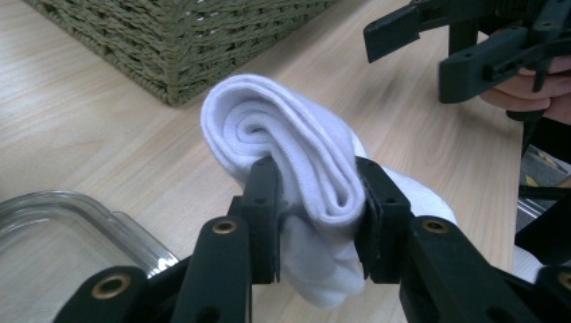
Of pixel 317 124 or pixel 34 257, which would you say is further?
pixel 34 257

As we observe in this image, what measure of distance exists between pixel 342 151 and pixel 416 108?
0.192 metres

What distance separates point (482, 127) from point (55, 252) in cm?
31.8

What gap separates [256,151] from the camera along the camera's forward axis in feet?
0.326

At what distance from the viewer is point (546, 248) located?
1.275 feet

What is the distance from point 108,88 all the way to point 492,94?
0.274 m

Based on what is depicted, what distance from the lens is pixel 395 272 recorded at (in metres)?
0.077

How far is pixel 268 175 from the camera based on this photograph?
0.291 ft

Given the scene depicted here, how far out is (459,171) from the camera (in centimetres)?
22.1

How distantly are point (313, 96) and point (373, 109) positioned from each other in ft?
0.169

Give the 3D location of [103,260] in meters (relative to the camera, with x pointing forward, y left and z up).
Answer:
(0.125, 0.079, -0.043)

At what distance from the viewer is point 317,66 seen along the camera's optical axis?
0.817 ft

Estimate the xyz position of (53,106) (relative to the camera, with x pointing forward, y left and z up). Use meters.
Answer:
(0.163, 0.131, 0.031)

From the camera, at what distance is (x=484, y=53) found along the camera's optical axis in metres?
0.129

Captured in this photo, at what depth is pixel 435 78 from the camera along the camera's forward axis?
0.951 ft

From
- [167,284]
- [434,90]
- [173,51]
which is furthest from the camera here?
[434,90]

